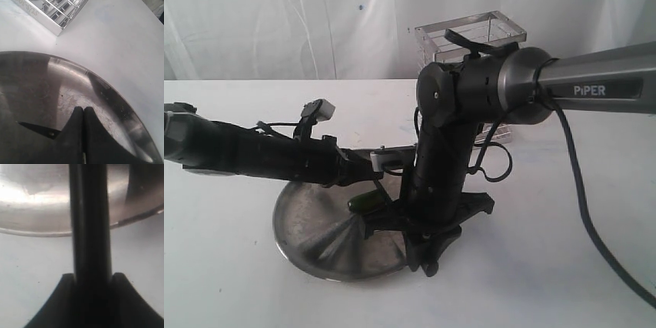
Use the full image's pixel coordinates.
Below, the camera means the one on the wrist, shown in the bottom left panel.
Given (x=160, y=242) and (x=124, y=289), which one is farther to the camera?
(x=160, y=242)

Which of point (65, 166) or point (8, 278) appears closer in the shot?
point (65, 166)

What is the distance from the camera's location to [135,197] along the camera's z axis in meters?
0.139

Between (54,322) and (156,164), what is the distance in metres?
0.093

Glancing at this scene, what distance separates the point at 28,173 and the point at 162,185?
7.2cm

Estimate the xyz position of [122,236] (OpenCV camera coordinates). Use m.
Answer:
(0.025, -0.006, 0.159)

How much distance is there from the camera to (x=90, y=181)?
0.103 meters

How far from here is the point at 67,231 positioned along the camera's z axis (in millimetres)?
152

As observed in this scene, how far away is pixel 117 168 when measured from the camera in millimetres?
134

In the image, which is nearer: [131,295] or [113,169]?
[131,295]

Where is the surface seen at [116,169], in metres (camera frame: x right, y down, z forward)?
(0.018, -0.040, 0.134)

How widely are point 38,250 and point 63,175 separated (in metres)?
0.061

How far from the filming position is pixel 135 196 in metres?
0.139

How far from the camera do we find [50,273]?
0.185 metres

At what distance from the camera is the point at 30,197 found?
14.7 centimetres

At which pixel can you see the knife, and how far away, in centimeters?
(89,200), 10.3 centimeters

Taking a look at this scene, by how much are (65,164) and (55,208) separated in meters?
0.025

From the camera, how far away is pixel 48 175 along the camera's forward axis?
0.139 m
